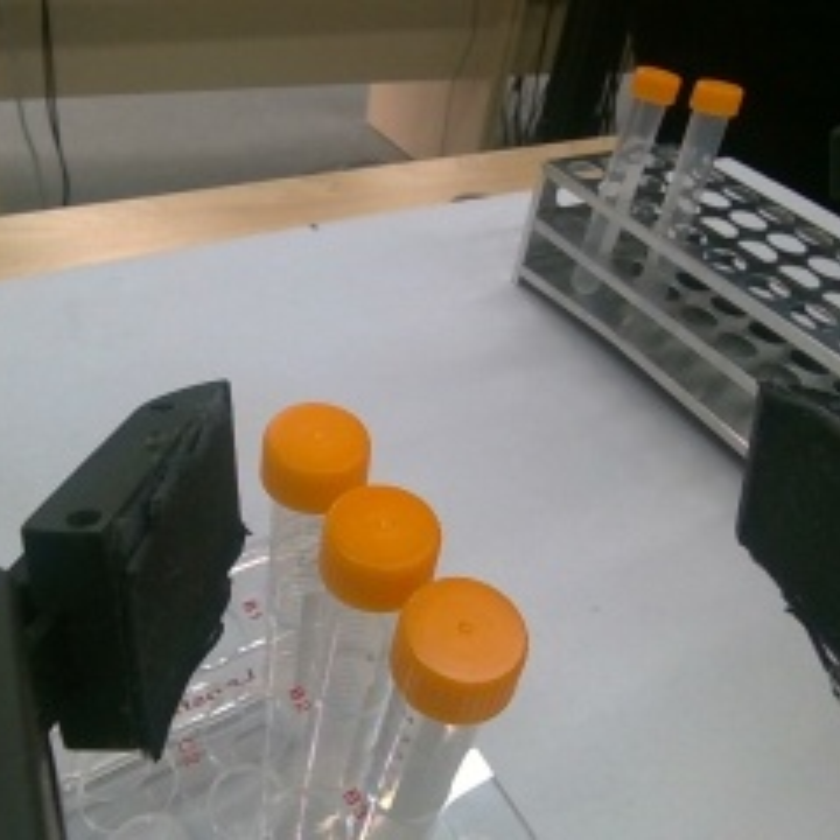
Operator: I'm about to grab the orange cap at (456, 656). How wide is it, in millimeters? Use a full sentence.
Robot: The physical width of the orange cap at (456, 656) comes out to 19 mm.
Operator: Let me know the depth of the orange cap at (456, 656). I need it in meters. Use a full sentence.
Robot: Looking through the camera, the orange cap at (456, 656) is about 0.114 m away.
